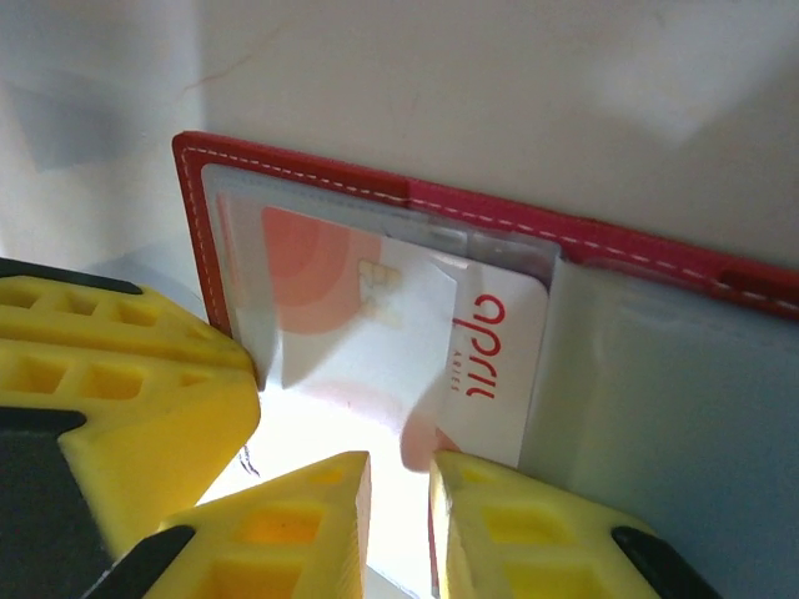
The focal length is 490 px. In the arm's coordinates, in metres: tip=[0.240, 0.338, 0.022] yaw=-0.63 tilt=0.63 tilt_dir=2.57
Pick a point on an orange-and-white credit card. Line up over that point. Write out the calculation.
Orange-and-white credit card: pixel (412, 338)
Going straight down, the gripper lands at: (417, 460)
Offset right in the image ≈ -0.001 m
Offset up in the image ≈ 0.027 m
Image right, in the arm's axes = (cos(yaw), sin(yaw)) = (cos(-0.63), sin(-0.63)) = (0.808, -0.589)
Image up, in the arm's axes = (-sin(yaw), cos(yaw)) = (0.589, 0.808)
Move = offset right × image right + offset up × image up = -0.001 × (0.808, -0.589) + 0.027 × (0.589, 0.808) = (0.015, 0.022) m
New position = tip + move = (0.240, 0.338) + (0.015, 0.022) = (0.255, 0.360) m
Distance to move = √(0.015² + 0.022²) = 0.027 m
Already lined up (within 0.02 m)? 0.027 ≥ 0.02, so no
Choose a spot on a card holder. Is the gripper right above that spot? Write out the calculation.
Card holder: pixel (301, 175)
Going straight down, the gripper lands at: (417, 460)
Offset right in the image ≈ -0.027 m
Offset up in the image ≈ 0.052 m
Image right, in the arm's axes = (cos(yaw), sin(yaw)) = (cos(-0.63), sin(-0.63)) = (0.808, -0.589)
Image up, in the arm's axes = (-sin(yaw), cos(yaw)) = (0.589, 0.808)
Move = offset right × image right + offset up × image up = -0.027 × (0.808, -0.589) + 0.052 × (0.589, 0.808) = (0.009, 0.058) m
New position = tip + move = (0.240, 0.338) + (0.009, 0.058) = (0.249, 0.396) m
Distance to move = √(0.009² + 0.058²) = 0.059 m
Lined up (within 0.02 m)? 0.059 ≥ 0.02, so no
